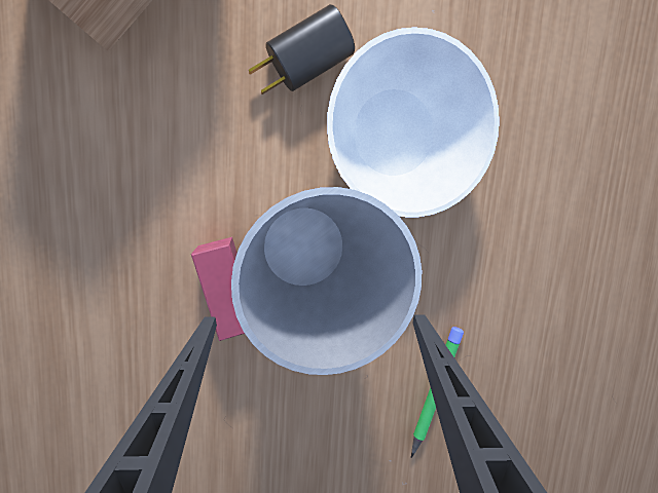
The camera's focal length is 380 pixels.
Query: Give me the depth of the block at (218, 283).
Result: 22.0 cm
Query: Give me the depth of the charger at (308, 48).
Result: 21.4 cm
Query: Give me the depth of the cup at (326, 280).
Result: 25.5 cm
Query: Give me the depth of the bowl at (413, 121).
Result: 25.1 cm
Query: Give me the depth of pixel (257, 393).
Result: 26.8 cm
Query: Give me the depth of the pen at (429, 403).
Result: 28.7 cm
